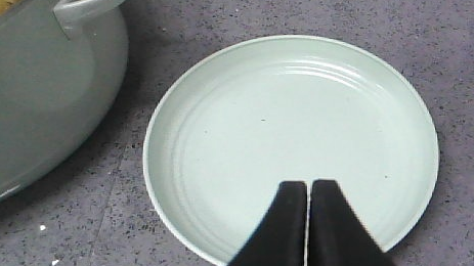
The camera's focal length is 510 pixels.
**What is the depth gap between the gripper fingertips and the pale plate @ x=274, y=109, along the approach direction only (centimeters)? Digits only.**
25.4

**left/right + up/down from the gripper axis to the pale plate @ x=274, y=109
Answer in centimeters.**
left by 2.5, down by 8.1

